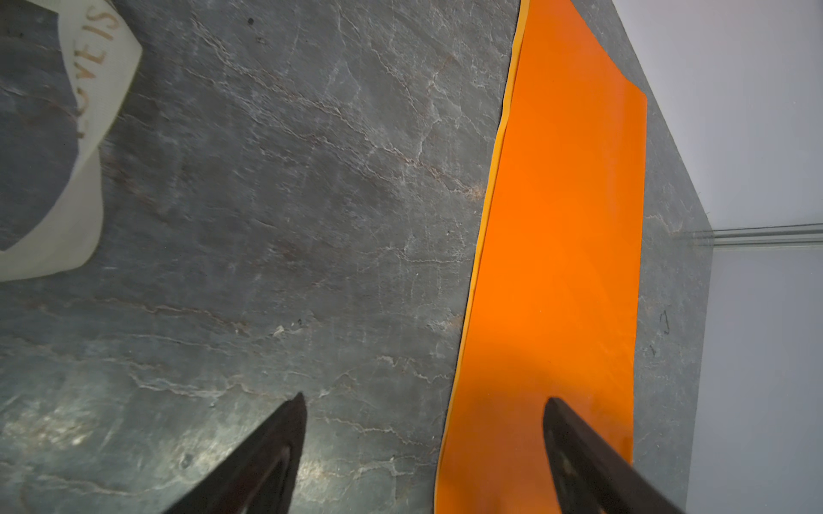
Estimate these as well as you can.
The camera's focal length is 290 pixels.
Would a rule saying the gripper must be to the right of the cream ribbon at (x=101, y=49), in the camera's view, be satisfied? Return JSON. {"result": "yes"}
If the robot shifts sideways to the camera's right, does it go toward or away from the cream ribbon at (x=101, y=49)? Return JSON. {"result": "away from"}
